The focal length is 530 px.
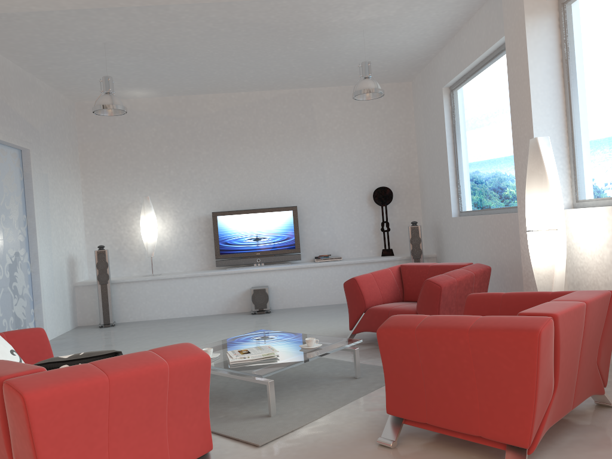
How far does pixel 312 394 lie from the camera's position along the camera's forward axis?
3826 millimetres

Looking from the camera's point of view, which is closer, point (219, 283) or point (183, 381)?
point (183, 381)

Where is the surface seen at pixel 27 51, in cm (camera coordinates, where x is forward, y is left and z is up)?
(614, 323, 207)

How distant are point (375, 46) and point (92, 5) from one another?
11.9 feet

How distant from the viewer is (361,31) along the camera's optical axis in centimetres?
633

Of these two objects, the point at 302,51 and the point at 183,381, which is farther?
the point at 302,51

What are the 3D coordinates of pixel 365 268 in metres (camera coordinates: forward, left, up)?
(8.19, -0.92, -0.61)

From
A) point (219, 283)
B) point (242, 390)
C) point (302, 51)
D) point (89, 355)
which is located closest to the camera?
point (89, 355)

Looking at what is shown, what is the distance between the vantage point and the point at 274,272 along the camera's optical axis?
8100mm

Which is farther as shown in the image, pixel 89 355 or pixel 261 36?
pixel 261 36

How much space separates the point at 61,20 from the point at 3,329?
3423mm

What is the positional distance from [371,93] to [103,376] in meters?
5.08

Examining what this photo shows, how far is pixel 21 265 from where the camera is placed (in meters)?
6.51

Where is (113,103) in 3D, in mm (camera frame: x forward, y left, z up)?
(5946, 2162, 1418)

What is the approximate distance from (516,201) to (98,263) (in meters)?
5.62

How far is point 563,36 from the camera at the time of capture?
4.51 m

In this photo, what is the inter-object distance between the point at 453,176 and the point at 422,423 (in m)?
5.06

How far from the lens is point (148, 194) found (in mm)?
8580

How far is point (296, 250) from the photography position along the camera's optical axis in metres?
8.48

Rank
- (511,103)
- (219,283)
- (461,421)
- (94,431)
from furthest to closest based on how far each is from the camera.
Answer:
1. (219,283)
2. (511,103)
3. (461,421)
4. (94,431)

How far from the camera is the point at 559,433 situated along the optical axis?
2873mm

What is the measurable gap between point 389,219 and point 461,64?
297 cm

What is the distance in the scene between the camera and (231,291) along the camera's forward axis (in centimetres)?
806
